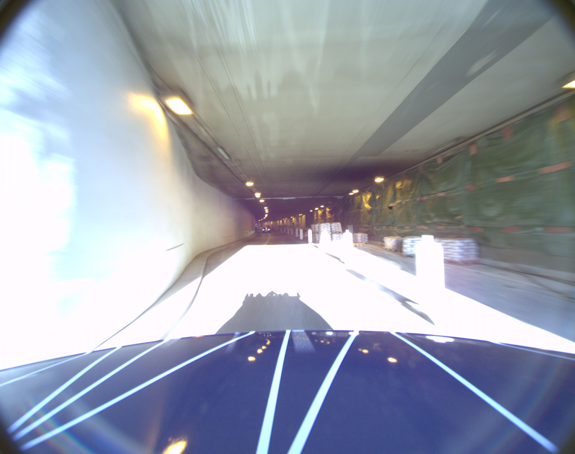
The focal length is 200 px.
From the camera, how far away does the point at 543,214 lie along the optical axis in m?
5.06

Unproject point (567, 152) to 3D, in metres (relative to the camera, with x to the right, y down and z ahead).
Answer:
(6.44, -1.77, 4.66)

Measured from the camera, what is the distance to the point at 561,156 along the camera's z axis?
15.6ft

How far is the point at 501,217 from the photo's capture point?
615cm

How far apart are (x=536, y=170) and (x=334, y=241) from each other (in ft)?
37.3

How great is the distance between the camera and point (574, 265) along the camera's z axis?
15.0 feet

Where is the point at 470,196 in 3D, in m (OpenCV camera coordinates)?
(6.48, -1.18, 7.18)

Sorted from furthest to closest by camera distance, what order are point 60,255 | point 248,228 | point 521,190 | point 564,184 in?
point 248,228, point 521,190, point 564,184, point 60,255

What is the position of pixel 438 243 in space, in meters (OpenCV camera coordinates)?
(5.53, 0.53, 7.45)

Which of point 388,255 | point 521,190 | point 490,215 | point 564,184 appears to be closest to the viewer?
point 564,184

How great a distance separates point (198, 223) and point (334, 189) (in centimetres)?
1027

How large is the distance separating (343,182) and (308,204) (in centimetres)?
1330

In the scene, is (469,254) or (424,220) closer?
(469,254)

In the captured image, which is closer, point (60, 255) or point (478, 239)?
point (60, 255)

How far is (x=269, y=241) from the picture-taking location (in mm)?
22371

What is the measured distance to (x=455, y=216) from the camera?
7942 millimetres

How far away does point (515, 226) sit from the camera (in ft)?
18.9

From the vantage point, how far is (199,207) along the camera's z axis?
11757 mm

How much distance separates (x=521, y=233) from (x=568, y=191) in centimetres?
142

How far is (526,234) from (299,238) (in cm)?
2044

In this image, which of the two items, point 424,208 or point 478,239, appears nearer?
point 478,239

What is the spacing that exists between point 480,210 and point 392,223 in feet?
17.9

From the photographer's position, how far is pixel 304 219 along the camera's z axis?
162ft
